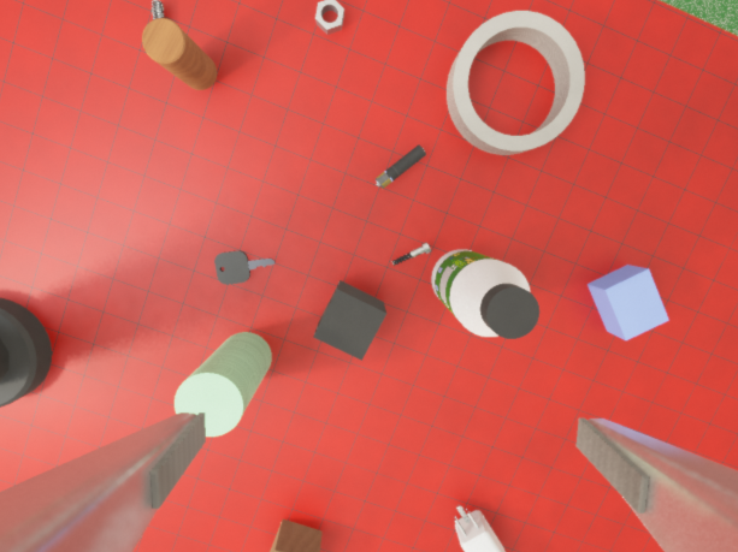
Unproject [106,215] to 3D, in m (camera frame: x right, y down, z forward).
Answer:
(-0.211, -0.048, 0.336)

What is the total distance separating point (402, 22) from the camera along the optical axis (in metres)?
0.319

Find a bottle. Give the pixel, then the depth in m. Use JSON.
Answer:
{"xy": [485, 295], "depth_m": 0.242}

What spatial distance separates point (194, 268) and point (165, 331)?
2.35 inches

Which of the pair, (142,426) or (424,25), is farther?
(142,426)

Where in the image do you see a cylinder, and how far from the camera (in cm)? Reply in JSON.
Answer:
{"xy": [225, 383], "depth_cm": 26.6}

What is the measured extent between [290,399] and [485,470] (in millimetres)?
188

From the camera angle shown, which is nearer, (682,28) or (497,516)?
(682,28)

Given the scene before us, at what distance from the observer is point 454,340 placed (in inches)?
14.15

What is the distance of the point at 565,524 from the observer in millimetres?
390

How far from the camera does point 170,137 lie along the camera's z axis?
1.075 ft

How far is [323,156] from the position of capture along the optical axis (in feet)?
1.092

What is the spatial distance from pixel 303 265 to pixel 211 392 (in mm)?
124

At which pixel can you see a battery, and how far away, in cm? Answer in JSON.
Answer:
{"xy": [400, 166], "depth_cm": 32.5}

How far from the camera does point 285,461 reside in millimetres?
373

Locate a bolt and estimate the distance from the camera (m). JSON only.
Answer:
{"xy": [413, 254], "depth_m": 0.339}

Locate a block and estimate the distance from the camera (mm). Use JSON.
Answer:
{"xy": [350, 320], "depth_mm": 312}

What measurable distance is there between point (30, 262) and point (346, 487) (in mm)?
327

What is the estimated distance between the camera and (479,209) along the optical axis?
342 millimetres

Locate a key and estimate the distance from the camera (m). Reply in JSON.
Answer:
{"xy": [236, 266], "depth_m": 0.341}

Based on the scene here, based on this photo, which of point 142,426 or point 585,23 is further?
point 142,426

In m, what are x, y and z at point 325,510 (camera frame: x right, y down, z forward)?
(-0.039, 0.213, 0.381)

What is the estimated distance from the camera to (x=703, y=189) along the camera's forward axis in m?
0.344
